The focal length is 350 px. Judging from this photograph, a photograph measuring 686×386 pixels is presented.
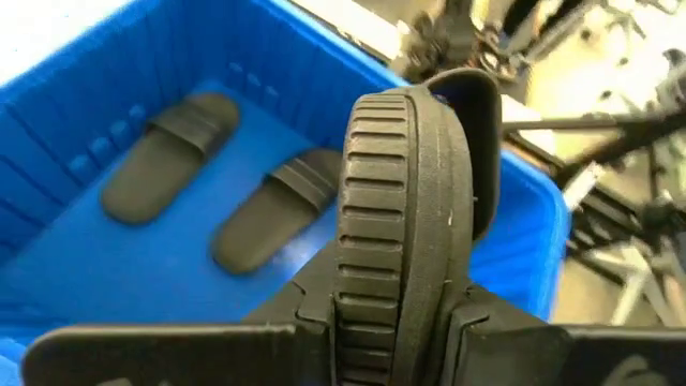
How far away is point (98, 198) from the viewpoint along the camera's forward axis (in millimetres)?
449

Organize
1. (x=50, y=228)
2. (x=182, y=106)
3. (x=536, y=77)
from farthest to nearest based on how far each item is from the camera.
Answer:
(x=536, y=77), (x=182, y=106), (x=50, y=228)

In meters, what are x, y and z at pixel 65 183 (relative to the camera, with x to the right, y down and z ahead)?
(-0.330, -0.014, 0.405)

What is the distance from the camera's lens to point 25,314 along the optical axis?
1.157 feet

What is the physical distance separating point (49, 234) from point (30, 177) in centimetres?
10.0

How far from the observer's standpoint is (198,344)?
3.5 centimetres

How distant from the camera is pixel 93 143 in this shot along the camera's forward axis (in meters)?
0.41

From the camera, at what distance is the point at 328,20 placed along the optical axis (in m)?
0.71

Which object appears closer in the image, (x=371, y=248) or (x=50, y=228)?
(x=371, y=248)

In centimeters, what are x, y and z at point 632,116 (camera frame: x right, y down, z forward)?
(46.5, -12.9, 55.6)

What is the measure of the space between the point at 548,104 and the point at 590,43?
0.94 meters

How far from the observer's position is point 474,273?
510mm

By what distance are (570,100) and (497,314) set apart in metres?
2.74

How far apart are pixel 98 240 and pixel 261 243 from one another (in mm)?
200

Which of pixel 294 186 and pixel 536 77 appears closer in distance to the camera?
pixel 294 186

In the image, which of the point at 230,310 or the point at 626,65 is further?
the point at 626,65

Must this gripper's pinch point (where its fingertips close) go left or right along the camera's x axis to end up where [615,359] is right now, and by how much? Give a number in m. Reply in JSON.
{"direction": "right", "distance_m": 0.018}

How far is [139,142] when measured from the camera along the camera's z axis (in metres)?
0.48

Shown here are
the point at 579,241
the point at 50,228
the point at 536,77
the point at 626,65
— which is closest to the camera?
the point at 50,228

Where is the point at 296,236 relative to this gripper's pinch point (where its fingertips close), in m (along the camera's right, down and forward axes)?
(-0.083, 0.041, 0.404)

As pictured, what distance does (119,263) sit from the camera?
16.90 inches

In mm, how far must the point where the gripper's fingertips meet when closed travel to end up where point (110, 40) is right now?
387

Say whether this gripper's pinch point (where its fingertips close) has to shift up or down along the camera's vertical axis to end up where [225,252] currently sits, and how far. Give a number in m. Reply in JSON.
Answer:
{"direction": "down", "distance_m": 0.055}

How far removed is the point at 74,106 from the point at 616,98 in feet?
10.02

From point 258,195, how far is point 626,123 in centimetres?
59.8

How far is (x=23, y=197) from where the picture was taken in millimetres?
357

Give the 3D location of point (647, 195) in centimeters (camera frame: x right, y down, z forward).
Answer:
(183.0, 0.0, 207.7)
